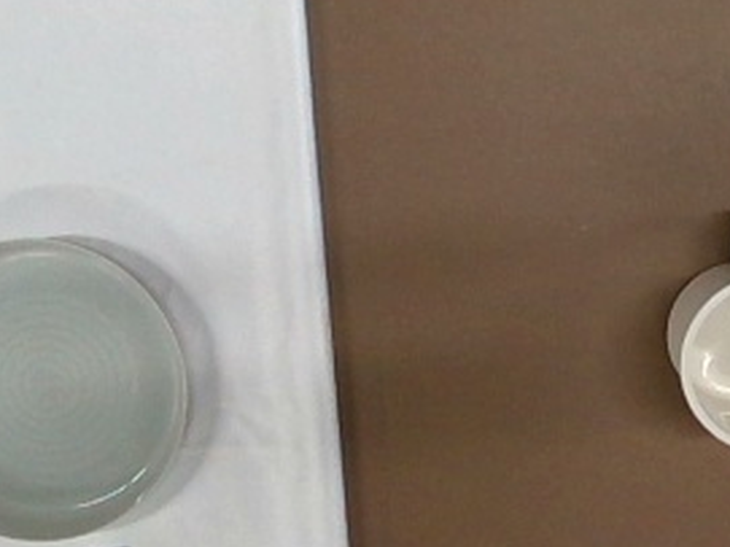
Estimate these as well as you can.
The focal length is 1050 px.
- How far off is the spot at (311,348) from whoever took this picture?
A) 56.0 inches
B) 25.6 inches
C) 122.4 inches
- B)
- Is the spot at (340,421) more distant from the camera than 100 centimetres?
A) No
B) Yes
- A)
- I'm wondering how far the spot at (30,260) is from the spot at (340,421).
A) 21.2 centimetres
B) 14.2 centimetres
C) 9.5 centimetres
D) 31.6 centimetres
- A)
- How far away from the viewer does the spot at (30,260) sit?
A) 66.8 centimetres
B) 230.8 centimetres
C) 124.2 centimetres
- A)
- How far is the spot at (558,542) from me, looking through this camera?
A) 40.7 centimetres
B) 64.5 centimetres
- B)
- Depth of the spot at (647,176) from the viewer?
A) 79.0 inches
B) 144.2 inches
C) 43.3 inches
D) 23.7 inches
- D)
